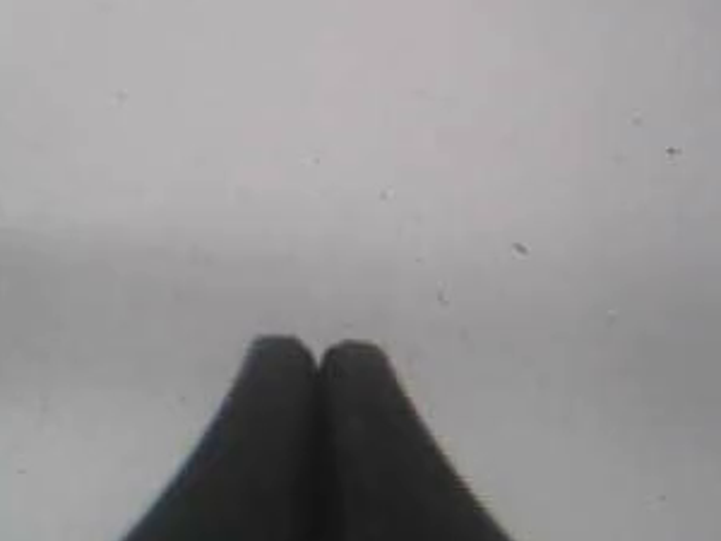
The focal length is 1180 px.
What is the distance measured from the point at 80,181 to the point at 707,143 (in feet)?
0.714

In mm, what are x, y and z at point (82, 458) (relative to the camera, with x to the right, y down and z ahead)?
(-71, 47, 311)

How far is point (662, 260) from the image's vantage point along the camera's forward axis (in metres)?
0.375

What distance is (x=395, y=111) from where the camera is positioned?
16.76 inches

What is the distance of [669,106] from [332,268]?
0.502ft

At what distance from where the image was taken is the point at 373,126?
0.419 m

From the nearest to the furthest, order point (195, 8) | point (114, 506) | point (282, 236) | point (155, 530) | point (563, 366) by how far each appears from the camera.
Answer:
point (155, 530)
point (114, 506)
point (563, 366)
point (282, 236)
point (195, 8)

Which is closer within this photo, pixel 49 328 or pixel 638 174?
pixel 49 328

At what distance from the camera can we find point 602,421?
1.079 feet

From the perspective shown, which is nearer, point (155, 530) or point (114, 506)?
point (155, 530)

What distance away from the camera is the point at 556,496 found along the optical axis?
310mm

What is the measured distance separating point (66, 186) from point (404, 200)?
0.367 feet

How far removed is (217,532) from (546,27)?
0.415 m

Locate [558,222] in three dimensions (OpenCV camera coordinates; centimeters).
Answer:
(6.4, -1.6, 38.6)

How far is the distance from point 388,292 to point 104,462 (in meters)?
0.098

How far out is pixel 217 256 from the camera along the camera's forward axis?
1.204 feet

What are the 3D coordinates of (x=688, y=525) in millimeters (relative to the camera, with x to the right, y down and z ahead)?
(80, 61, 307)

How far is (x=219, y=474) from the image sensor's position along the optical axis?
0.297ft

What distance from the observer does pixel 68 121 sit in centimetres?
41.2

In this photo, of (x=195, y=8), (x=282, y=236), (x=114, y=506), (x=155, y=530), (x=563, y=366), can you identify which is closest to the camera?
(x=155, y=530)

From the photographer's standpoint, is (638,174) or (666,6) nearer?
(638,174)

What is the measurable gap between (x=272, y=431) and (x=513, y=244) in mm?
286

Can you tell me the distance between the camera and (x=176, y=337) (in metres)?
0.342
